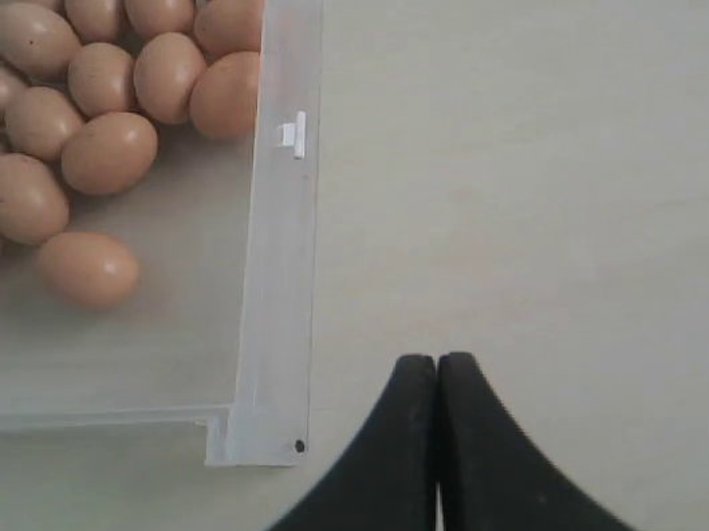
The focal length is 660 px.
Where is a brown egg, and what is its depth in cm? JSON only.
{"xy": [90, 268], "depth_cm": 35.3}
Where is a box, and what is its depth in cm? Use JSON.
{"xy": [207, 349], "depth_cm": 37.4}
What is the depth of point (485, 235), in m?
0.378
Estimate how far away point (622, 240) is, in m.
0.367
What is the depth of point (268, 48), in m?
0.358
